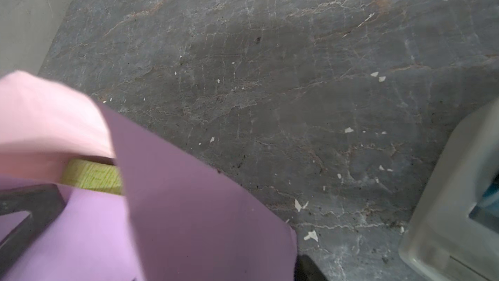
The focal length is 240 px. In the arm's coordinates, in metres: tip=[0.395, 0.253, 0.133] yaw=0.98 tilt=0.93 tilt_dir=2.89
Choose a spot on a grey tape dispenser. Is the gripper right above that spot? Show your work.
Grey tape dispenser: pixel (478, 229)
Spot straight below the gripper: (290, 247)
Gap right in the picture ~ 0.113 m
Gap up in the picture ~ 0.012 m
Picture right, in the arm's axes = (cos(yaw), sin(yaw)) = (cos(0.98), sin(0.98)) = (0.557, 0.830)
Picture up, in the arm's axes = (-sin(yaw), cos(yaw)) = (-0.830, 0.557)
Move = gap right * picture right + gap up * picture up = 0.113 * (0.557, 0.830) + 0.012 * (-0.830, 0.557) = (0.053, 0.100) m
New position = tip + move = (0.395, 0.253) + (0.053, 0.100) = (0.448, 0.353) m
Length of the move = sqrt(0.053**2 + 0.100**2) = 0.113 m
Lined up (within 0.02 m)? 0.113 >= 0.02, so no
